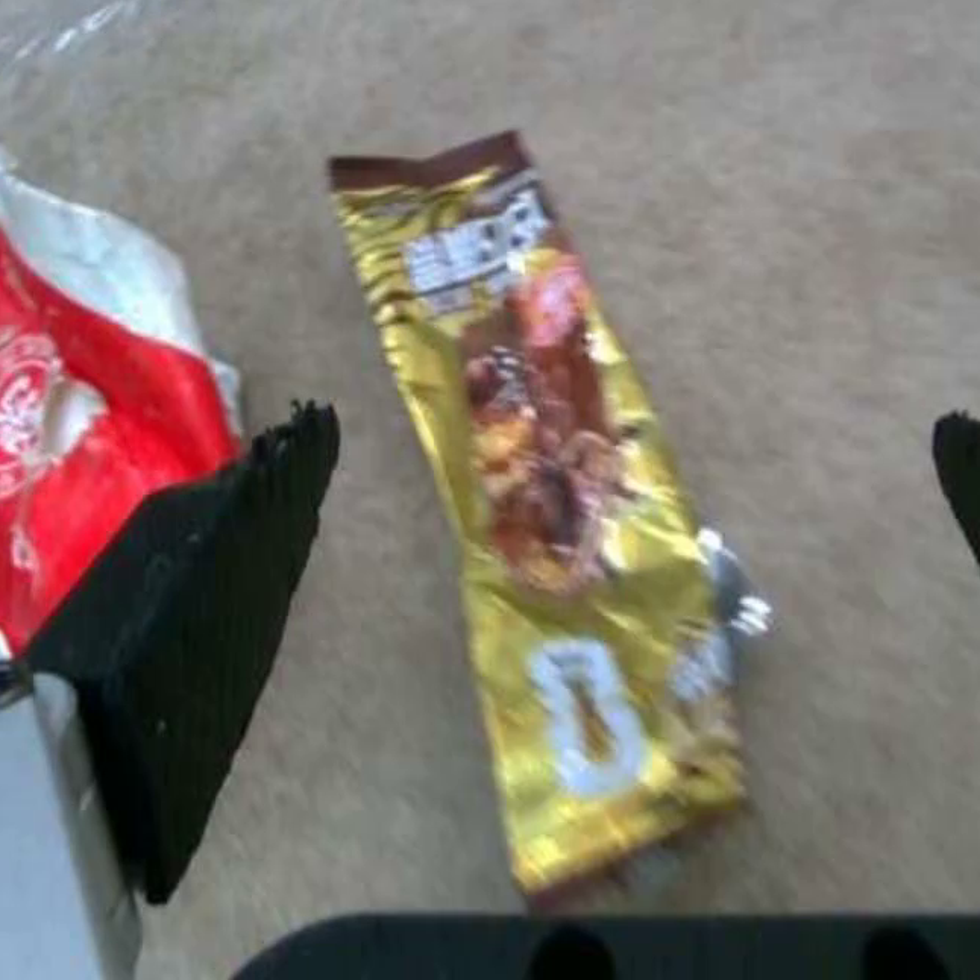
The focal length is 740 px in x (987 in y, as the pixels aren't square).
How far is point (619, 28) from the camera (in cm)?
31.5
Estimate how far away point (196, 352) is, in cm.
18.9
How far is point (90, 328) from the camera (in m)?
0.187
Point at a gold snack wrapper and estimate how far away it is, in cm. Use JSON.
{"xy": [596, 640], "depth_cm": 17.1}
